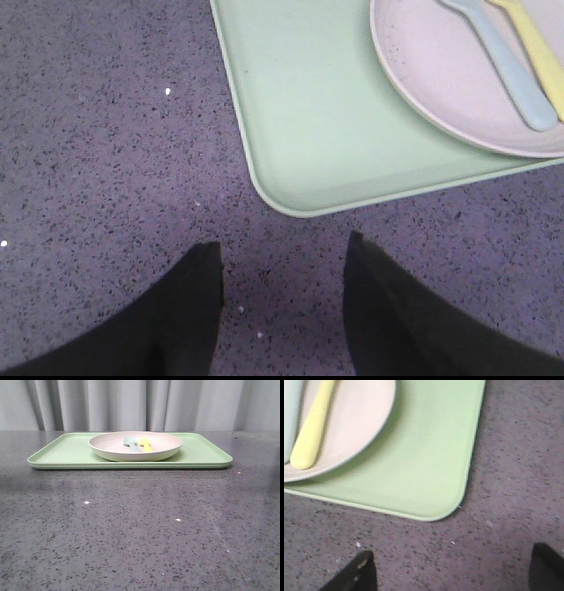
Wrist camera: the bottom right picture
The fork located at 317,401: does the gripper go up or down in its camera picture to point straight at it?
Answer:
Up.
does the blue-grey spoon located at 291,394 fall within 20 in of gripper tips
Yes or no?
Answer:
Yes.
how far left or right do the fingers have to go to be in line with the fork located at 317,401
Use inches.
Answer:
5.4 in to the left.
How far in the gripper's pointing direction does the fork located at 317,401 lie beyond the fingertips? Use inches.
Answer:
Roughly 10.0 in.
